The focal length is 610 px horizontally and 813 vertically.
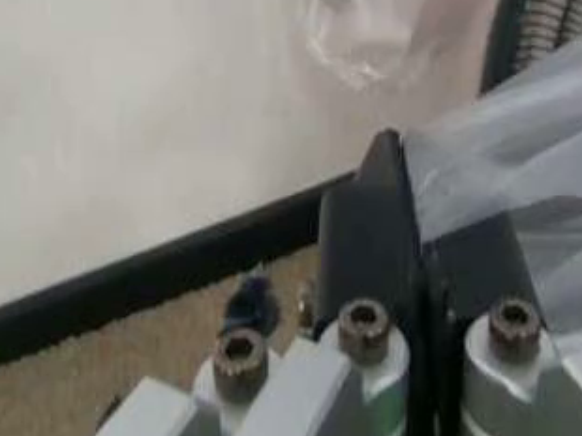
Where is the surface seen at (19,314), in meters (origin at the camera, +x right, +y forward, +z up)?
(-0.231, 0.554, -0.062)

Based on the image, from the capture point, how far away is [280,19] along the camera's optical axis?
0.460 m

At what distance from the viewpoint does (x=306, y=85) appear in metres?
0.496

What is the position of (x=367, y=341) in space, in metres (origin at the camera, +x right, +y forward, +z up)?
(0.012, 0.091, -0.014)

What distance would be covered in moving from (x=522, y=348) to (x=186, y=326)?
0.498m

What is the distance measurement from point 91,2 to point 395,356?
1.260ft

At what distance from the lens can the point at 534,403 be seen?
0.085 m

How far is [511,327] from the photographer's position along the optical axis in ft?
0.293

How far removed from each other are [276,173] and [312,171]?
0.033m

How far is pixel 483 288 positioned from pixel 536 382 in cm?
1.8

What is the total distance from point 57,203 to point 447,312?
0.462m

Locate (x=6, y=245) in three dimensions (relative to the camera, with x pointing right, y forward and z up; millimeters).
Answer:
(-228, 520, -16)

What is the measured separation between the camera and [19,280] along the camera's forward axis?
1.785 feet

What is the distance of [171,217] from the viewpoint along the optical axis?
21.28 inches

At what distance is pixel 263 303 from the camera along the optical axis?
0.558 meters

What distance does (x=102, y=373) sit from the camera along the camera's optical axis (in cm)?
55.9

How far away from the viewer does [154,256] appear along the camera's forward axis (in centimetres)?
55.3

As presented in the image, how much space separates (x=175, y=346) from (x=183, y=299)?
3.6cm

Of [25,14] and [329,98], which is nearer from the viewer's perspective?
[25,14]
